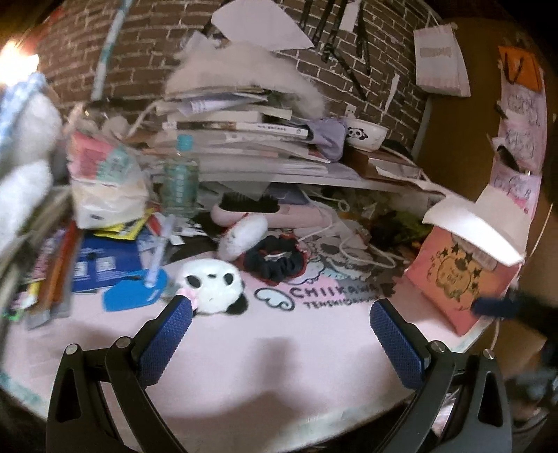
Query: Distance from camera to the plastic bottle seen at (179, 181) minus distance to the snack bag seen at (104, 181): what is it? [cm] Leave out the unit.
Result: 6.8
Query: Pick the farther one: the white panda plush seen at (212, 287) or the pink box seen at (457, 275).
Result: pink box
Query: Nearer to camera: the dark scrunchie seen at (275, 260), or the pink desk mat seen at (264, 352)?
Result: pink desk mat
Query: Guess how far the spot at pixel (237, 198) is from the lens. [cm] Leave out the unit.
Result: 27.9
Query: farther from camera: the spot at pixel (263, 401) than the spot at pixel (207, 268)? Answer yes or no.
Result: no
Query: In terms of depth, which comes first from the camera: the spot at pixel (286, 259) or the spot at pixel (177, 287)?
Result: spot at pixel (177, 287)
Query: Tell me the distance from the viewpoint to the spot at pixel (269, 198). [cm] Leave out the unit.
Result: 30.1
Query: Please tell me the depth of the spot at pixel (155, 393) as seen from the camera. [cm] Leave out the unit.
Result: 9.6
